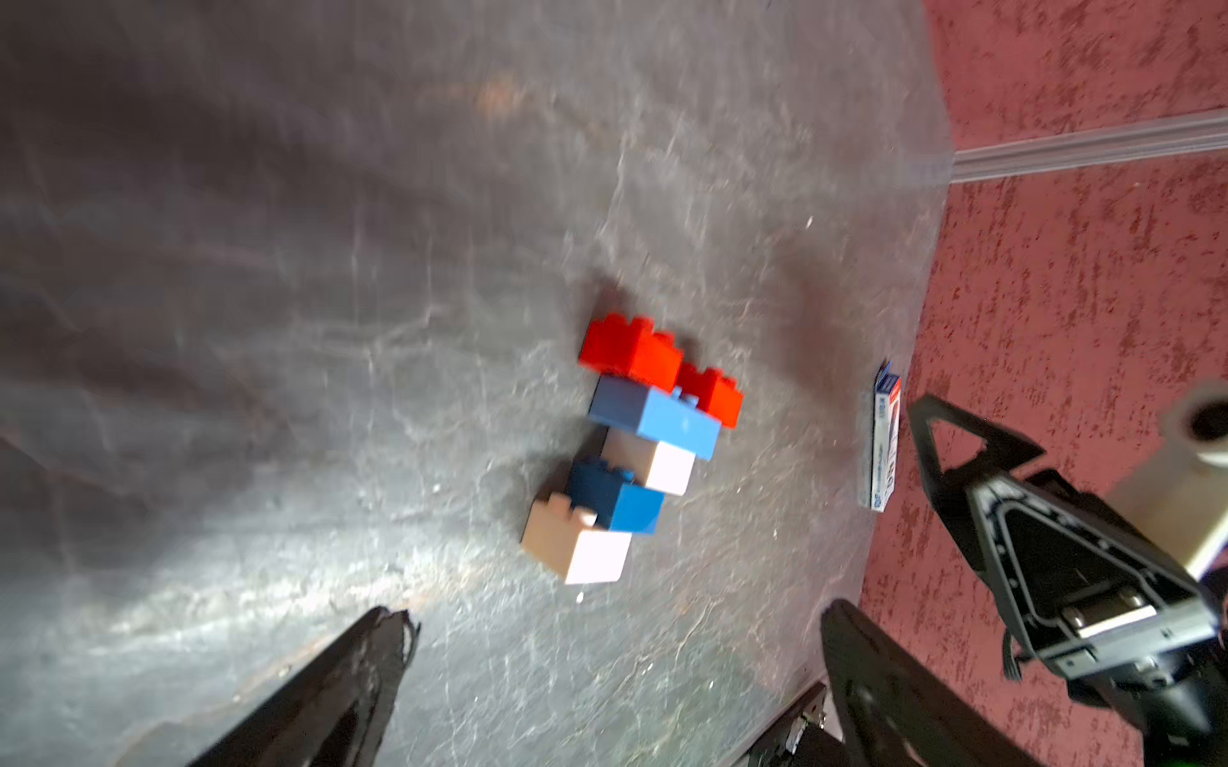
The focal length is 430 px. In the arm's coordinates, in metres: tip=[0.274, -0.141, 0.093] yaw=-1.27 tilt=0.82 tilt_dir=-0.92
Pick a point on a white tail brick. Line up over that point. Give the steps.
White tail brick: at (577, 544)
Spot straight below the gripper: (438, 493)
Offset right in the image ≈ 0.040 m
Offset up in the image ≈ -0.024 m
Image right, in the arm's axes = (cos(yaw), sin(yaw)) = (cos(-1.27), sin(-1.27)) = (0.296, -0.955)
Image up, in the arm's axes = (-sin(yaw), cos(yaw)) = (0.955, 0.296)
Move = offset right × image right + offset up × image up = 0.040 × (0.296, -0.955) + (-0.024) × (0.955, 0.296) = (-0.011, -0.045) m
New position = tip + move = (0.274, -0.141) + (-0.011, -0.045) = (0.263, -0.186) m
Length of the move = √((-0.011)² + (-0.045)²) = 0.046 m
Already lined up (within 0.02 m)? 0.046 ≥ 0.02, so no
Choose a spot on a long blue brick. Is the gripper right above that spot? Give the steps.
Long blue brick: at (653, 413)
Spot straight below the gripper: (438, 493)
Offset right in the image ≈ 0.081 m
Offset up in the image ≈ 0.018 m
Image right, in the arm's axes = (cos(yaw), sin(yaw)) = (cos(-1.27), sin(-1.27)) = (0.296, -0.955)
Image up, in the arm's axes = (-sin(yaw), cos(yaw)) = (0.955, 0.296)
Move = offset right × image right + offset up × image up = 0.081 × (0.296, -0.955) + 0.018 × (0.955, 0.296) = (0.041, -0.072) m
New position = tip + move = (0.274, -0.141) + (0.041, -0.072) = (0.315, -0.213) m
Length of the move = √(0.041² + (-0.072)²) = 0.083 m
Lined up (within 0.02 m)? 0.083 ≥ 0.02, so no
